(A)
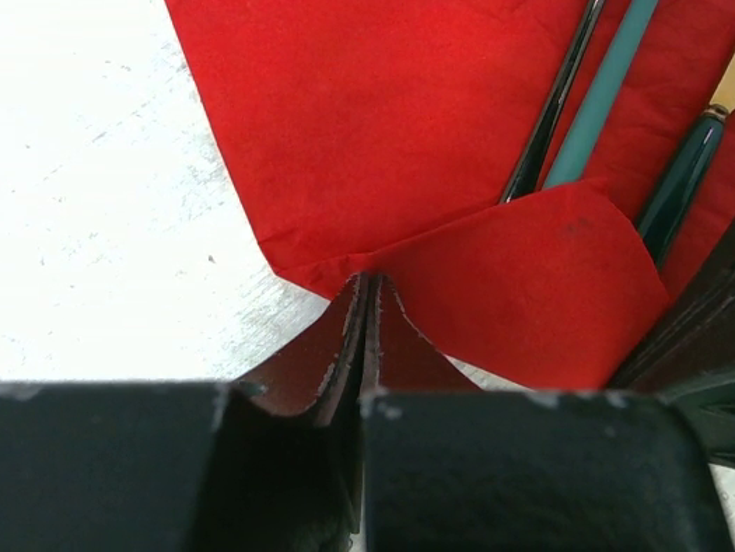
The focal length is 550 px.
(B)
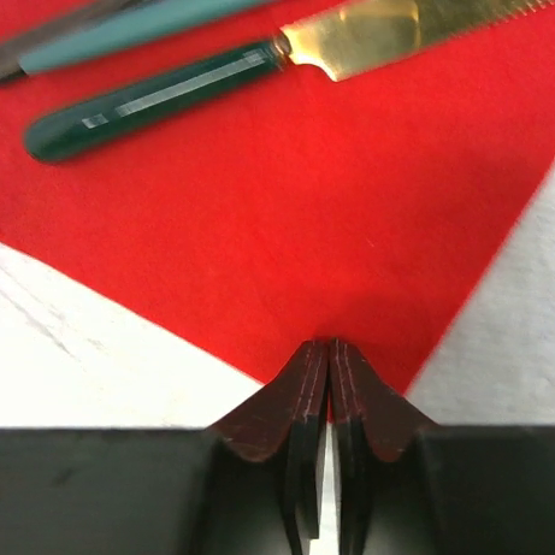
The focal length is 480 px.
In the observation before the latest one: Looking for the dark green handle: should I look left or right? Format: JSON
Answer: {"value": "right"}
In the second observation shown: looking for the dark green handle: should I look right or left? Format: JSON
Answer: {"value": "left"}
